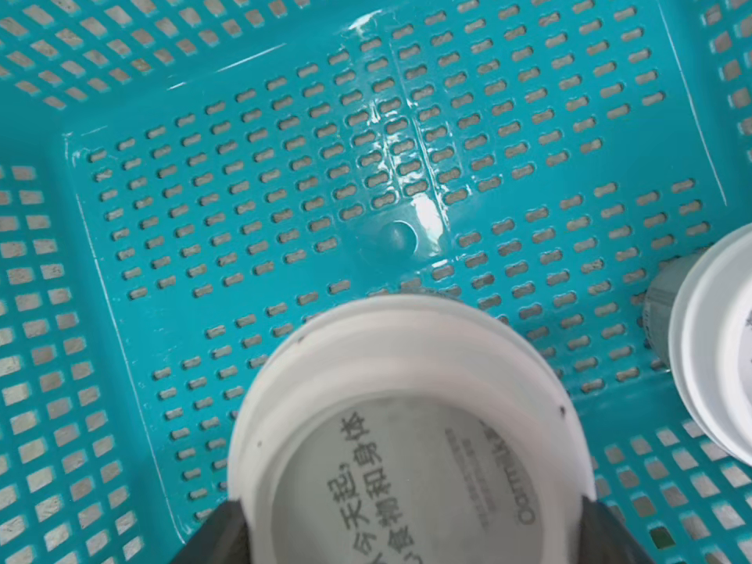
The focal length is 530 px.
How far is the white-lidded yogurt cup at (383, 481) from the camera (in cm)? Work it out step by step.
Real size ~ 6.0 cm
Edge pixels: (227, 481), (593, 481)
Apparent size = 593 - 227 = 366 px
Depth = focal length * real size / apparent size = 530 * 6.0 / 366 = 8.7 cm
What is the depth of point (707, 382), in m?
0.145
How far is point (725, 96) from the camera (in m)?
0.205
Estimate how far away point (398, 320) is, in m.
0.088
